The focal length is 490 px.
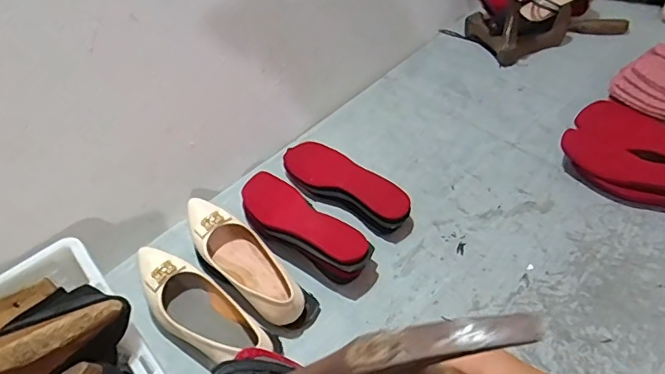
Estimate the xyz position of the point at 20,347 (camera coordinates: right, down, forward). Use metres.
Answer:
(-0.257, 0.133, 0.415)

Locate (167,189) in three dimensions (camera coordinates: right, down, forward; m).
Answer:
(-0.264, 0.004, 0.802)

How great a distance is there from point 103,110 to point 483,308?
0.577 metres

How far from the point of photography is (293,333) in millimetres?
667

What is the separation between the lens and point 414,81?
39.17 inches

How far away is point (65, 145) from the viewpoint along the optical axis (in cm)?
66.2

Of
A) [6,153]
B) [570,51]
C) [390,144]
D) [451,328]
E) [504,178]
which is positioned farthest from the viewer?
[570,51]

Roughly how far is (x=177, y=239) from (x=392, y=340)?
2.069ft

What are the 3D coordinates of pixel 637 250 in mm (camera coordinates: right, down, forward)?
(428, 89, 673)

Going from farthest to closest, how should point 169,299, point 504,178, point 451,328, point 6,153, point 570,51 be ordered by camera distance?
point 570,51, point 504,178, point 169,299, point 6,153, point 451,328

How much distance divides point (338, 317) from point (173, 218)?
33.2 cm

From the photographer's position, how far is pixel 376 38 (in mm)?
963

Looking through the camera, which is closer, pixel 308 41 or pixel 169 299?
pixel 169 299

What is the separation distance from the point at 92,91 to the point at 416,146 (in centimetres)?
51.9

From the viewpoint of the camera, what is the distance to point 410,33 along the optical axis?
104.7 centimetres

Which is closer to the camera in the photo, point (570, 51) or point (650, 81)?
point (650, 81)

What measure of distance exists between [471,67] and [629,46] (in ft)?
1.100

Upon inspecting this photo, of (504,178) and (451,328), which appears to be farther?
(504,178)

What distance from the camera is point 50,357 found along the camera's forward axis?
433 millimetres

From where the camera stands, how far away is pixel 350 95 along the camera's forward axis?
97.8 cm

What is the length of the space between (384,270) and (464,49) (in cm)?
57.7

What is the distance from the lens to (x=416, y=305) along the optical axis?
673mm

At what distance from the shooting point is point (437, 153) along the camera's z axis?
86.3cm
